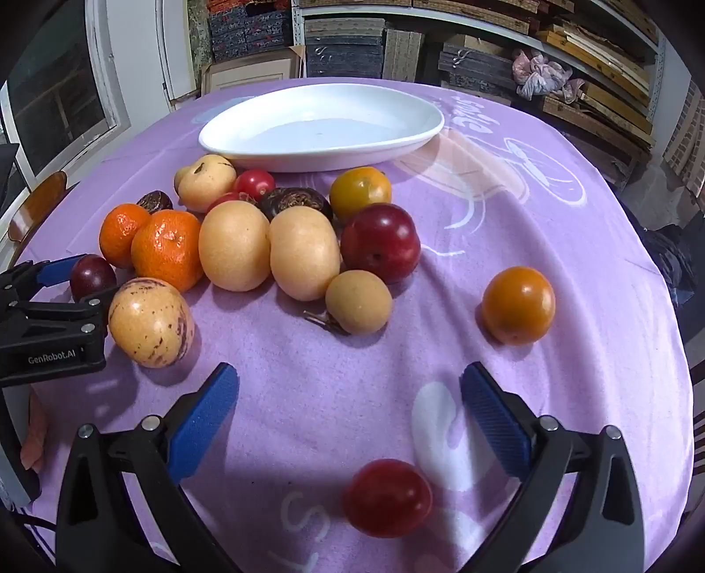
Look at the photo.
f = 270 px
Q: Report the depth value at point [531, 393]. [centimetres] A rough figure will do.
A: Close to 11 centimetres.
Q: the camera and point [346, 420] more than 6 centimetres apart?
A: yes
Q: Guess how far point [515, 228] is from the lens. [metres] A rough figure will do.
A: About 0.16 metres from the camera.
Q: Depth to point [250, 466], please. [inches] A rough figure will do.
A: Approximately 4 inches.
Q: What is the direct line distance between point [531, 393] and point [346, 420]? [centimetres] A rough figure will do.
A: I'd say 9 centimetres.
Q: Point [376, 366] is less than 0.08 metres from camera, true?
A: no
